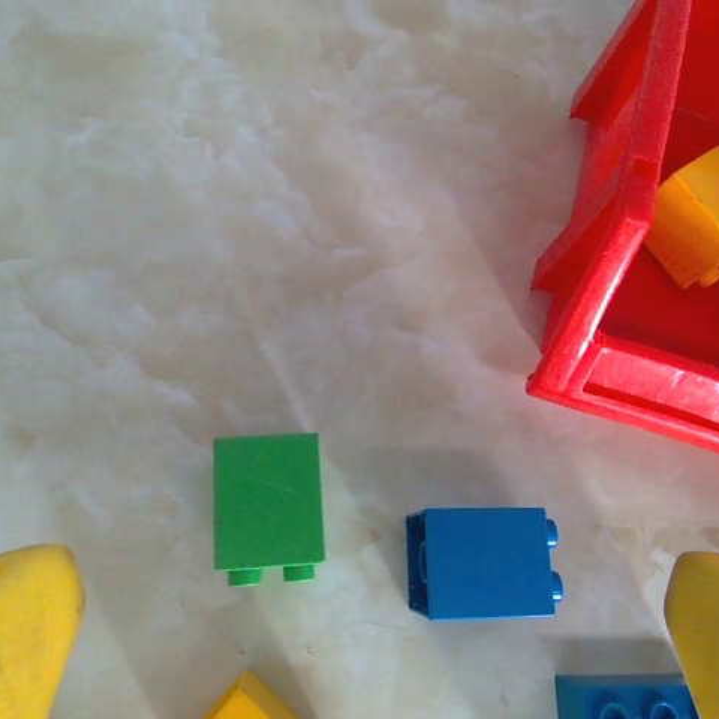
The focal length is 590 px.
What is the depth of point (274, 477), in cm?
17.5
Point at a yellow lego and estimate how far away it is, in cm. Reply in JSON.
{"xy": [716, 220], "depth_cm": 21.8}
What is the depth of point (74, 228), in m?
0.224
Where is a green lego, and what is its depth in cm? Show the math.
Location: (267, 510)
Opposite edges: (264, 435), (270, 567)
Span in the image = √((270 - 264)² + (567 - 435)²) = 132 px
True span ≈ 3.8 cm
Distance from the camera = focal length · true span / span in the image = 590 · 3.8 / 132 = 17.0 cm
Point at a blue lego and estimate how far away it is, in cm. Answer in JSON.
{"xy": [480, 562], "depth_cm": 17.5}
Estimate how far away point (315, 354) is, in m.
0.221
